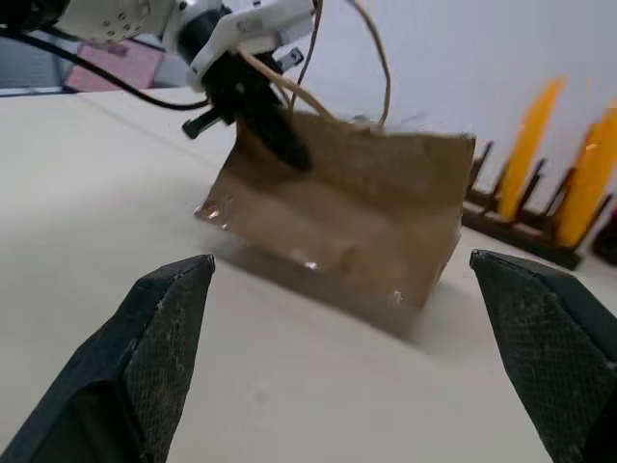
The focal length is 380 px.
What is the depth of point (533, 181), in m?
0.469
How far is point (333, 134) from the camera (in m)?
0.299
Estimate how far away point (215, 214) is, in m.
0.320
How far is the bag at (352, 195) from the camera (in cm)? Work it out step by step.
Physical size ≈ 19.8 cm
Opposite edges: (227, 159), (459, 227)
Size in the image = √((459 - 227)² + (227 - 159)²) = 242 px
Depth = focal length × physical size / size in the image = 380 × 19.8 / 242 = 31.1 cm
